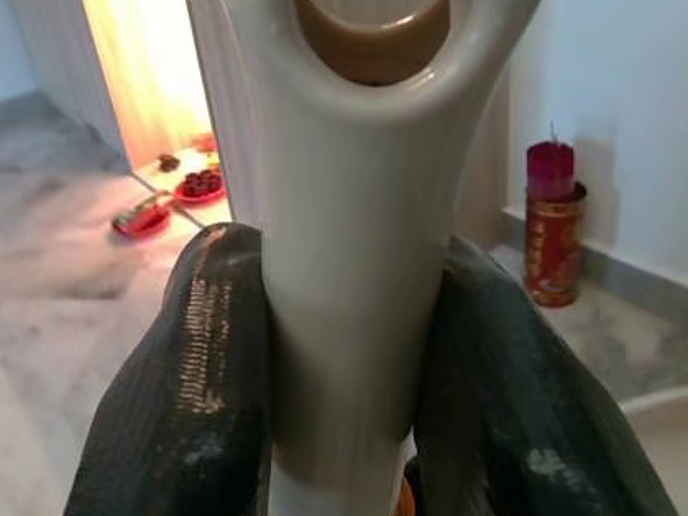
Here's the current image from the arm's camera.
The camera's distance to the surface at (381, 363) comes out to 78 mm.
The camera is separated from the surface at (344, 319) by 72 mm.
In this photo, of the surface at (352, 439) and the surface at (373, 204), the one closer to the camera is the surface at (373, 204).
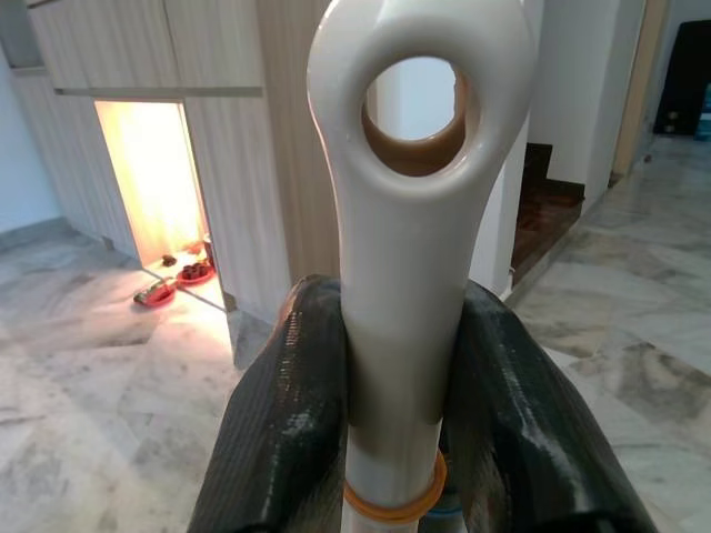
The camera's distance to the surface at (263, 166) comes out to 1137 mm.
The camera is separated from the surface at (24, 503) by 943 mm.
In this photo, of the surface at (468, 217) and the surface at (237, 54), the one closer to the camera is the surface at (468, 217).
